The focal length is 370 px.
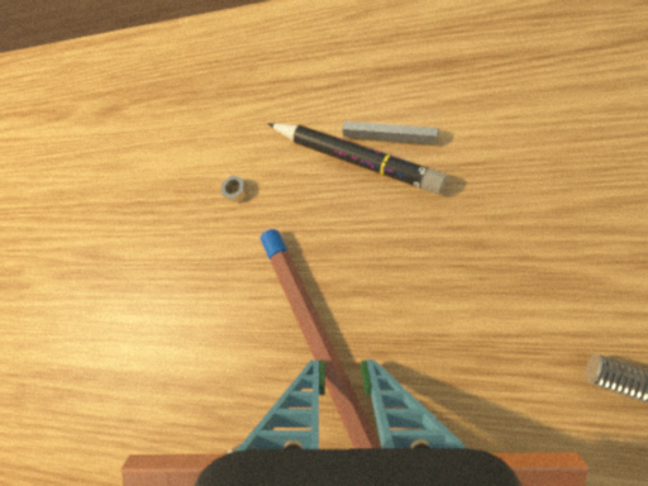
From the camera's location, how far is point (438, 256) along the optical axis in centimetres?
17.3

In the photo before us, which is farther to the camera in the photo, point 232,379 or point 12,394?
point 12,394

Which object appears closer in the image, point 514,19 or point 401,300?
point 401,300

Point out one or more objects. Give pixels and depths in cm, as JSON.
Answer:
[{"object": "nut", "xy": [230, 184], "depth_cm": 20.9}, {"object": "pencil", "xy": [319, 343], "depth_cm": 16.6}, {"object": "pen", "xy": [366, 157], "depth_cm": 18.5}]

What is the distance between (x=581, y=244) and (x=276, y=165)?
6.02 inches

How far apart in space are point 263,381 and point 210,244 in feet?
0.26

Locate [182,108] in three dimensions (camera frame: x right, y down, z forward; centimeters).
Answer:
(-9.1, -8.7, 23.8)

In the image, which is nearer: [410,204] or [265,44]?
[410,204]

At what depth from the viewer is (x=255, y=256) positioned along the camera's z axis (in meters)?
0.20

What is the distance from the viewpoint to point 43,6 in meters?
1.89

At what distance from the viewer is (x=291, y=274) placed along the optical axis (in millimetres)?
179

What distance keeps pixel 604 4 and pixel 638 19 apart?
0.02m

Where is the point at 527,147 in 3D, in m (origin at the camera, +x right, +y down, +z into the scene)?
(0.097, -0.046, 0.177)

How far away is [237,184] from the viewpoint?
211 mm

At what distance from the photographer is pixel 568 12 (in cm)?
19.2

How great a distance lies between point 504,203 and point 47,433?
0.26 meters

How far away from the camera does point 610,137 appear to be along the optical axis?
0.17 metres

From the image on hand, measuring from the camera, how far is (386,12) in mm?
220
